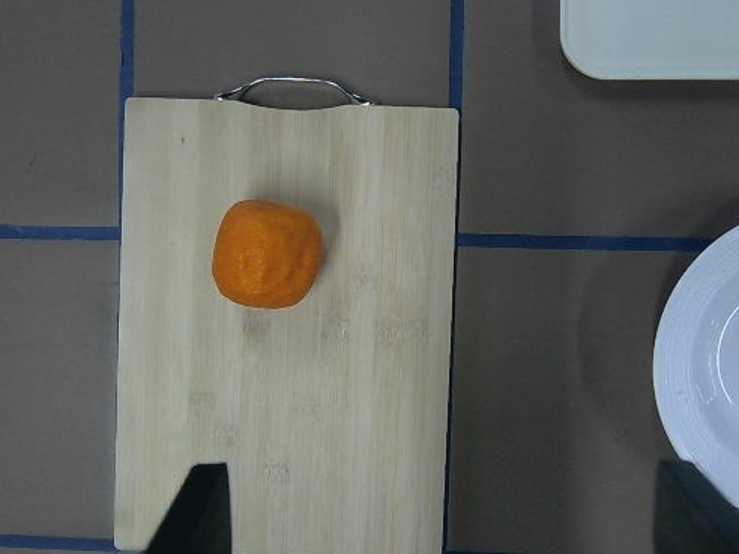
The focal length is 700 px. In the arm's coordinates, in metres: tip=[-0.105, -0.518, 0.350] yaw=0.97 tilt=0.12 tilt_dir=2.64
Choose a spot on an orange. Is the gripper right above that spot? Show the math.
Orange: at (268, 254)
Where the gripper would land: (405, 317)
Offset right in the image ~ -0.088 m
Offset up in the image ~ 0.050 m
Image right, in the arm's axes = (cos(yaw), sin(yaw)) = (cos(0.97), sin(0.97)) = (0.565, 0.825)
Image up, in the arm's axes = (-sin(yaw), cos(yaw)) = (-0.825, 0.565)
Move = offset right * image right + offset up * image up = -0.088 * (0.565, 0.825) + 0.050 * (-0.825, 0.565) = (-0.091, -0.044) m
Target = tip + move = (-0.105, -0.518) + (-0.091, -0.044) = (-0.196, -0.562) m
Distance to move = sqrt((-0.091)**2 + (-0.044)**2) = 0.101 m
Lined up (within 0.02 m)? 0.101 >= 0.02, so no
